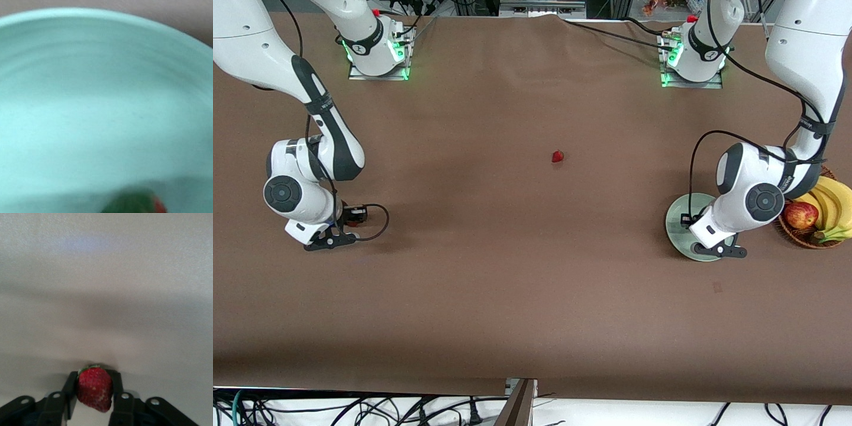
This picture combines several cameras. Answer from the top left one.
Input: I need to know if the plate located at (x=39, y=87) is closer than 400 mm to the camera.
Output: yes
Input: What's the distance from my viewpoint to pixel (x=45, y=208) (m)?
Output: 0.184 m
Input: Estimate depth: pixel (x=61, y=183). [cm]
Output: 17.9 cm
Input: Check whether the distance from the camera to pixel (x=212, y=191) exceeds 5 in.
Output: yes
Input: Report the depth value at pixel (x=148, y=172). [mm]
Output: 171 mm
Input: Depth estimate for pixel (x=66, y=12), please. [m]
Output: 0.142 m
